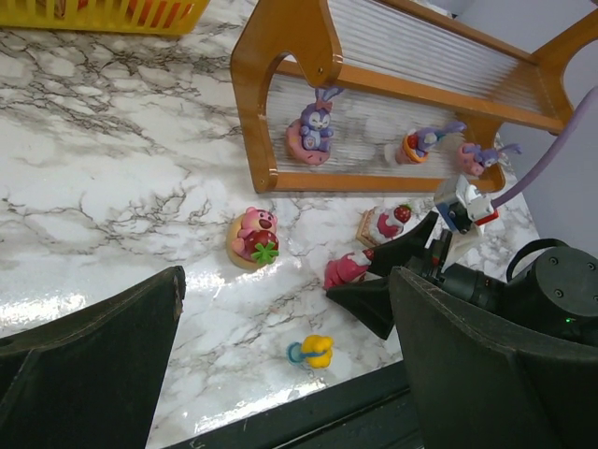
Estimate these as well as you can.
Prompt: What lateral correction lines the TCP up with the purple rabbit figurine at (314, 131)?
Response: 2.2 cm right or so.

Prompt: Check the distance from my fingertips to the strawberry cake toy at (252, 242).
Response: 20.4 cm away.

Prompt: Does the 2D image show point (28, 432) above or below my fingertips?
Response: Point (28, 432) appears below the fingertips in the 2D image.

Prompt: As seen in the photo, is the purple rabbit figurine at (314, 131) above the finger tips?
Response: Yes.

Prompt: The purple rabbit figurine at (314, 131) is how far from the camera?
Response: It's about 43.4 cm away.

